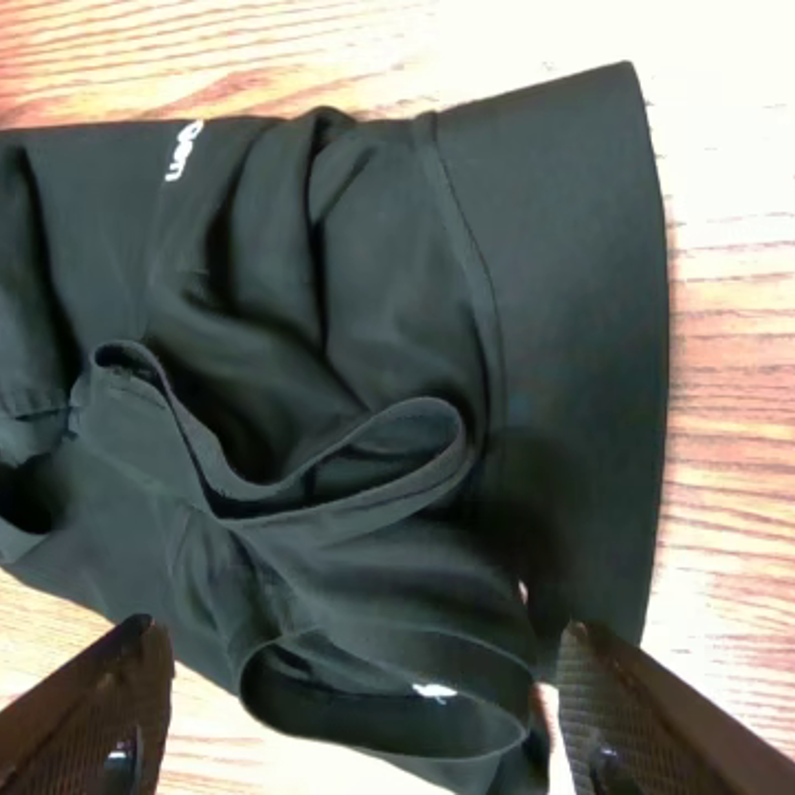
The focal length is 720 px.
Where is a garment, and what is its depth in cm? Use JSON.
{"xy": [244, 356], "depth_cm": 23.1}
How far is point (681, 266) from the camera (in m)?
0.220
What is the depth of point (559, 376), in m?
0.229
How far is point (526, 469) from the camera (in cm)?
24.2
